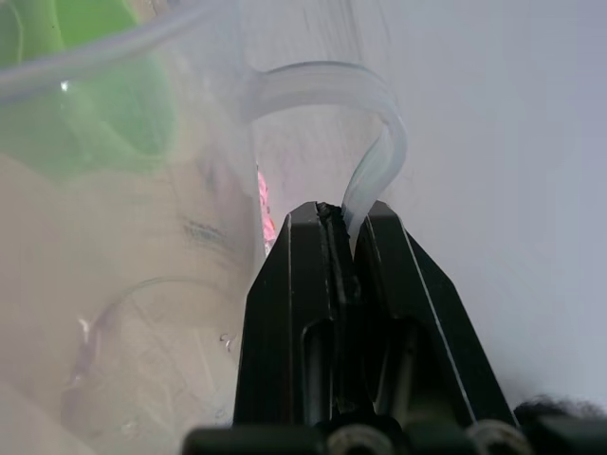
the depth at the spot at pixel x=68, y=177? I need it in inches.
5.8 in
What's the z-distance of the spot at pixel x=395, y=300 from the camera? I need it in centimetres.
5.8 cm
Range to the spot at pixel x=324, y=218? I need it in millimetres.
74 mm
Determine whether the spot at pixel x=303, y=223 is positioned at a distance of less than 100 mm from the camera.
yes
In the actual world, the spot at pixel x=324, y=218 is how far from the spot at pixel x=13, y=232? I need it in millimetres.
131 mm
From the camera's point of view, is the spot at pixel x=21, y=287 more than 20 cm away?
no
